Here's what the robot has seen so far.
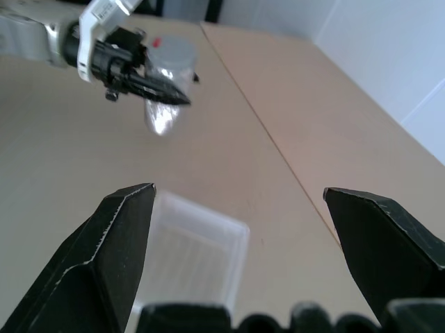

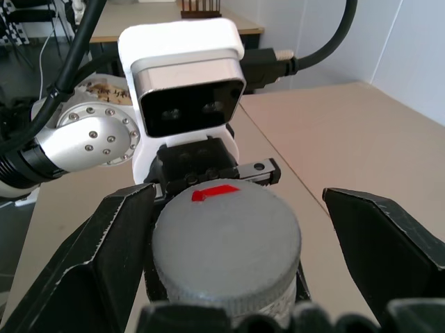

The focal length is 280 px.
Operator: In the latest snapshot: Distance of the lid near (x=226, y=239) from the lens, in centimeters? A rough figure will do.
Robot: 8cm
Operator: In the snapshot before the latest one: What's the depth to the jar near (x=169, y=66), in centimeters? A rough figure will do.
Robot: 28cm
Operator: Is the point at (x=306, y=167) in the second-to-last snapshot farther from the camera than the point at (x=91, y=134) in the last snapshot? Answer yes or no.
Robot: Yes
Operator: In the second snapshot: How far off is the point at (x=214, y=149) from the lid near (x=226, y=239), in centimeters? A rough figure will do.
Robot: 7cm
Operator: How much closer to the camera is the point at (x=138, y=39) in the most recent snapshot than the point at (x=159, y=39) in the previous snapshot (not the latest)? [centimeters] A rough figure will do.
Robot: 20cm
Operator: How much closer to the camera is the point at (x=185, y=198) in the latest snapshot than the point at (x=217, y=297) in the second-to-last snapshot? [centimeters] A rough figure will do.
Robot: 18cm
